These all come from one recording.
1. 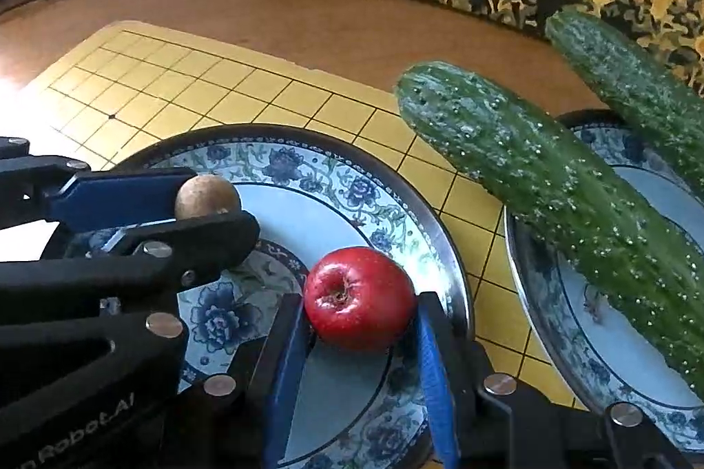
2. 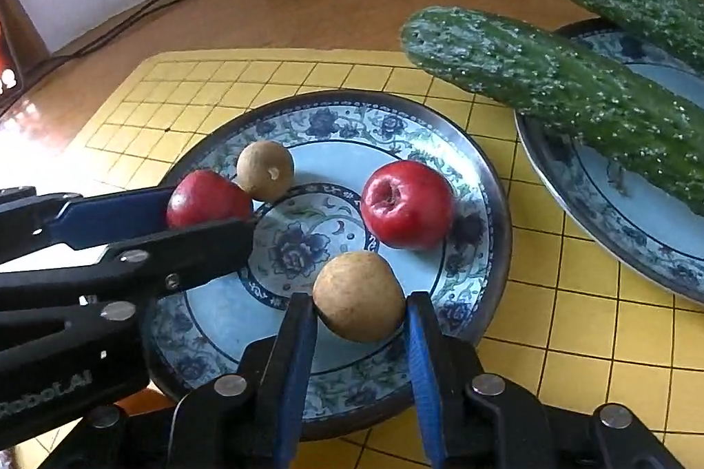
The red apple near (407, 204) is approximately 1.2 in in width.
